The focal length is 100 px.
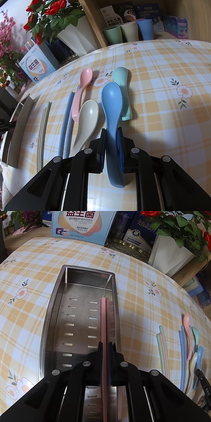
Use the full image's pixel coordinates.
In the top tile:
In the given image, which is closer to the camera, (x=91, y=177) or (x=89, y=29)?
(x=91, y=177)

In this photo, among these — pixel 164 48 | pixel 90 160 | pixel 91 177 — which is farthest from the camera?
pixel 164 48

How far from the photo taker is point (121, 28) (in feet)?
1.02

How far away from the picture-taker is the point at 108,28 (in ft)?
1.09

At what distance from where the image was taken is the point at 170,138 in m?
0.10

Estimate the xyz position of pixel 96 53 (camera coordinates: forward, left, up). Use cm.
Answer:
(34.6, 3.5, 20.0)

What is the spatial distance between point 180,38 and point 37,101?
2.291 feet

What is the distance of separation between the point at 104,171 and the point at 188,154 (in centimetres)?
10.9

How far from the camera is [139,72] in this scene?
0.20 metres

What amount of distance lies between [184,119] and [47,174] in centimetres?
16.4

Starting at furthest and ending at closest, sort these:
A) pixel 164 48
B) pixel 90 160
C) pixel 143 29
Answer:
pixel 143 29 > pixel 164 48 > pixel 90 160

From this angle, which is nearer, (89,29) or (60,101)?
(60,101)

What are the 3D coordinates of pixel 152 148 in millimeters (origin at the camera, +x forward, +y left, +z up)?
(104, -56, -52)

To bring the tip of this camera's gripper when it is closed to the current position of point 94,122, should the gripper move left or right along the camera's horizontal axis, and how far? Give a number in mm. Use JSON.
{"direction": "left", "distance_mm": 25}

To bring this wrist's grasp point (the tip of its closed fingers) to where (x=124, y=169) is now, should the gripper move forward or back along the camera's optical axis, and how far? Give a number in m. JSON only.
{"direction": "back", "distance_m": 0.067}

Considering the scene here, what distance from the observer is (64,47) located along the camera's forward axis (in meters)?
0.57

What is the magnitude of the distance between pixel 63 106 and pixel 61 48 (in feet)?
1.80

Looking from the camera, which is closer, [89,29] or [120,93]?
[120,93]

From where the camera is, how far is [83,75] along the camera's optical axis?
249 millimetres

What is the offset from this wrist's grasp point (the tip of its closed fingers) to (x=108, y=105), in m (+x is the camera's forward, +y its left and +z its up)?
(0.015, 0.005, 0.040)

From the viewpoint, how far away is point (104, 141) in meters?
0.09

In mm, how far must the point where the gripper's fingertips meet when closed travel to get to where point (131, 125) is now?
30

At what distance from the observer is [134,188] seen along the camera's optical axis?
0.08 meters

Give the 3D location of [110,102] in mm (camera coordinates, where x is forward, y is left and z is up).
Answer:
(143, -8, 4)

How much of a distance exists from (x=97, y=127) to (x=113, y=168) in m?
0.07

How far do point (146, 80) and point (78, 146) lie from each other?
6.51 inches

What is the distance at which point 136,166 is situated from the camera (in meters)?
0.06
